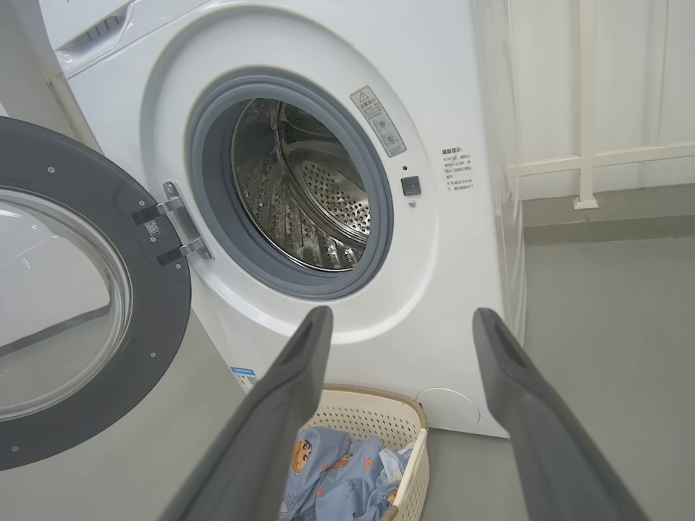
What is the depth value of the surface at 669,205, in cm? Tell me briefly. 101.5 centimeters, roughly.
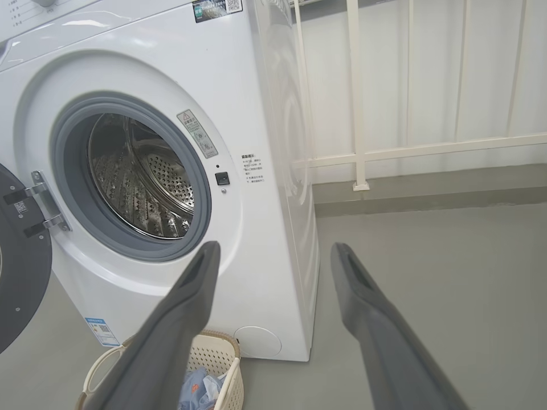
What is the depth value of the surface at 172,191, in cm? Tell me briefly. 92.3 centimeters, roughly.
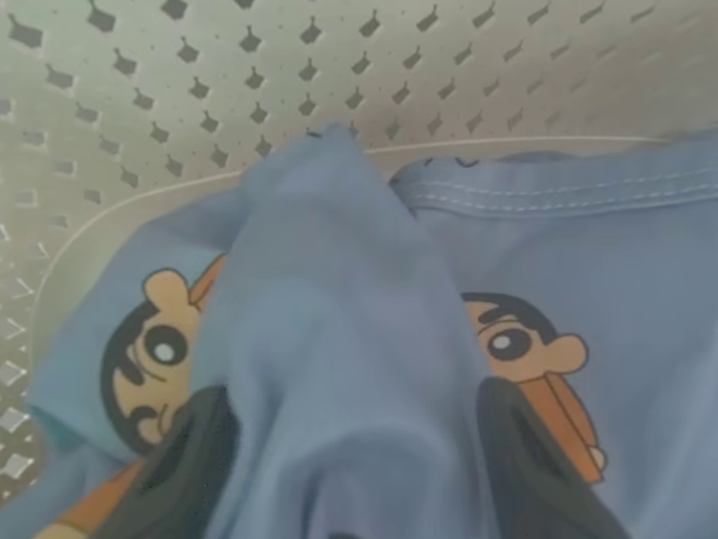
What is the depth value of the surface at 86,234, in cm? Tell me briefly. 14.6 centimeters, roughly.
